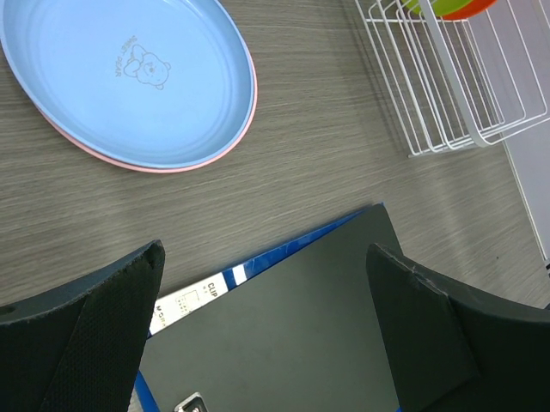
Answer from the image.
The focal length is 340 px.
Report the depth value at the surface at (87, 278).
101mm

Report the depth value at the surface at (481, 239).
521mm

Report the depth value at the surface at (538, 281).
580mm

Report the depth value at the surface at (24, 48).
246mm

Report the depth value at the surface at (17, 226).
245mm

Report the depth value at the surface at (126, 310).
110mm

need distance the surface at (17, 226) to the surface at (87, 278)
196mm

